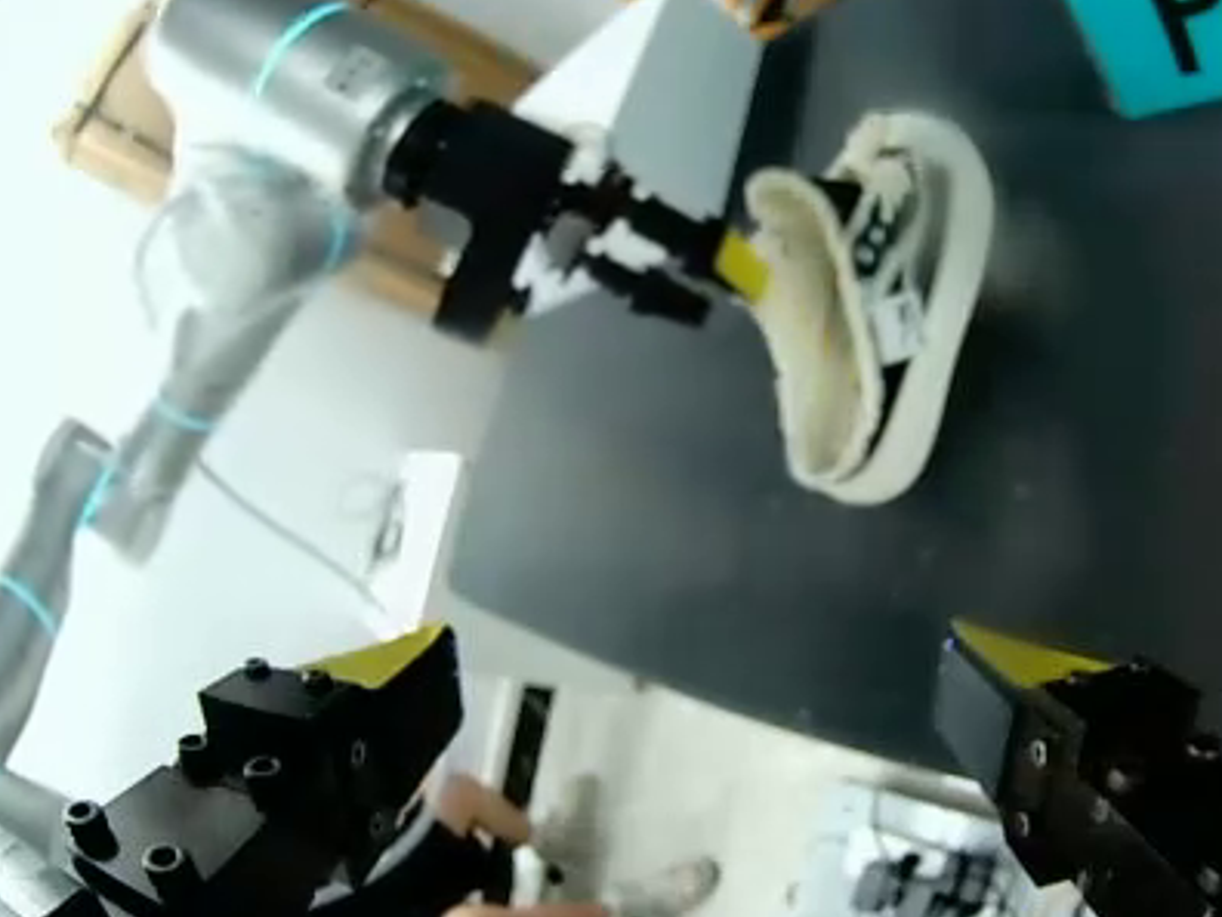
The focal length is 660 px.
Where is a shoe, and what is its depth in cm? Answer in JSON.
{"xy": [874, 248], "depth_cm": 33.3}
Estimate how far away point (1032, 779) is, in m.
0.072
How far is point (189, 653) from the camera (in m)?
1.129
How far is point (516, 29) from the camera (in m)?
1.758
